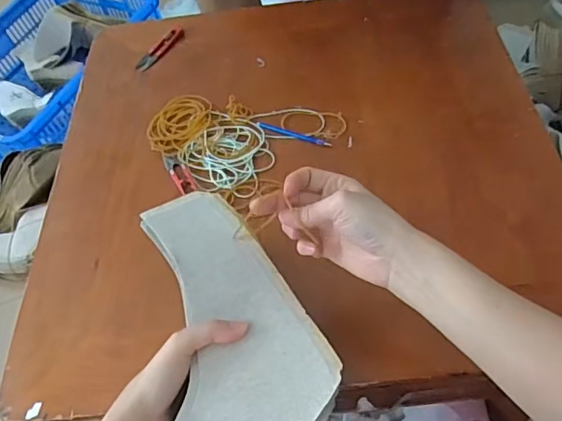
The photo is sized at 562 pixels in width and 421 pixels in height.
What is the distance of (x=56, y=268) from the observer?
58.5 centimetres

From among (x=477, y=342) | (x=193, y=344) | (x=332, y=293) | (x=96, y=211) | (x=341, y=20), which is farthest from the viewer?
(x=341, y=20)

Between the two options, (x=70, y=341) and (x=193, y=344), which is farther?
(x=70, y=341)

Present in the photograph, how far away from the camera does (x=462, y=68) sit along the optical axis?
67.1 cm

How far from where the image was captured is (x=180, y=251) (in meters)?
0.453

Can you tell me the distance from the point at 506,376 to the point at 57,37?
1.403 metres

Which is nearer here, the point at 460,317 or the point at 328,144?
the point at 460,317

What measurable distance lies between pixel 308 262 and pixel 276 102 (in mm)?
271

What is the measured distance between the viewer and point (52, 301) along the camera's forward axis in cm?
56.7

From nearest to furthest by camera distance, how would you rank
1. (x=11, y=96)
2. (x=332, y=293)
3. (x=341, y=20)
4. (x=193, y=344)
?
1. (x=193, y=344)
2. (x=332, y=293)
3. (x=341, y=20)
4. (x=11, y=96)

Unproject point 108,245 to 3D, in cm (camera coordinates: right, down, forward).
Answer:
(-19.8, 4.0, 60.0)

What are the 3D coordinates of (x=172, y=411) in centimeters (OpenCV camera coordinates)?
(-8.0, 15.0, 38.8)

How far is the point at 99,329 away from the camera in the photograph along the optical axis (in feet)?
1.784

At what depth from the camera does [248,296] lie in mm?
433

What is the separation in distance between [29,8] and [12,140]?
54.0cm

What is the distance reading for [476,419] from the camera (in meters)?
0.697

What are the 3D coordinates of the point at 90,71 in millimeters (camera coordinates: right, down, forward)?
(-286, -210, 781)

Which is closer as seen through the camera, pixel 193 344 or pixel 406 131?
pixel 193 344

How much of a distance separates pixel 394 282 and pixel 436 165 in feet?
0.838

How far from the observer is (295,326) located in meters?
0.413

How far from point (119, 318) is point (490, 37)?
1.976 ft

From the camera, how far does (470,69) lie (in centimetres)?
66.6

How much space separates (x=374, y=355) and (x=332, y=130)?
0.288 m
